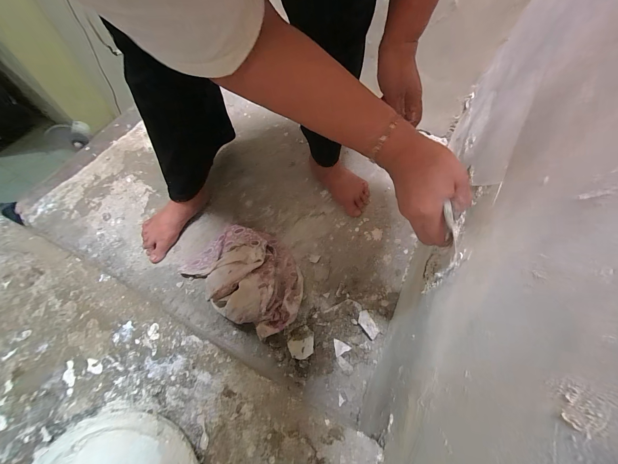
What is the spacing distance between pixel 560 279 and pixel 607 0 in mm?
300

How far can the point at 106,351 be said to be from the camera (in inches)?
12.44

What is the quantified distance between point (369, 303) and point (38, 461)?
0.509 metres

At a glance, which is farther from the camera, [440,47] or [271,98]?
[440,47]

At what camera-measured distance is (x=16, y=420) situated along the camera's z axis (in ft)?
0.924

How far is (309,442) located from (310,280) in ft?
1.156

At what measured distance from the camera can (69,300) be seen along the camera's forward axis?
0.341 meters

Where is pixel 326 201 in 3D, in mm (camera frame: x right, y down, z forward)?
(48, -80, 714)

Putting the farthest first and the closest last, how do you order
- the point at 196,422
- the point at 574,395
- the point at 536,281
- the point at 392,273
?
the point at 392,273 > the point at 196,422 > the point at 536,281 > the point at 574,395

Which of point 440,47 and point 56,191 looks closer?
point 440,47

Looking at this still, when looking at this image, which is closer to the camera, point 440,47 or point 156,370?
point 156,370

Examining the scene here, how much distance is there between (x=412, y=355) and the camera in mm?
314

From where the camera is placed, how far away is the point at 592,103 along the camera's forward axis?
20.0 centimetres

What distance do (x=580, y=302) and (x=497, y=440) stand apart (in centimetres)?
7.9

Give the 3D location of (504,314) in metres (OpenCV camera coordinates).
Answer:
(0.132, 0.055, 0.181)

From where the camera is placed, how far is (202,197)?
27.91 inches

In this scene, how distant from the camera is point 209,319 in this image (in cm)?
55.2

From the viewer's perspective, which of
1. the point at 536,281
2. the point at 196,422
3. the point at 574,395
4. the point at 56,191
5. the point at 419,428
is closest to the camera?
the point at 574,395

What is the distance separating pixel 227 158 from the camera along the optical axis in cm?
78.7

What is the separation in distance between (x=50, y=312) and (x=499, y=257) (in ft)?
1.623

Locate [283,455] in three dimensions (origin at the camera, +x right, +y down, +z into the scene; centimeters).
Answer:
(-2.5, 22.5, 27.1)

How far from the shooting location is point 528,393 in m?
0.129

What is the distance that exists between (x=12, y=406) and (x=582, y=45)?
27.10 inches
